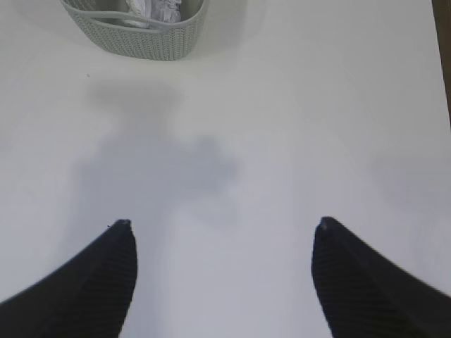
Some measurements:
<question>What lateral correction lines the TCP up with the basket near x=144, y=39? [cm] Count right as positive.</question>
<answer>-7.8</answer>
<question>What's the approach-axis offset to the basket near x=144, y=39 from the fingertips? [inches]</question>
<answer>11.4</answer>
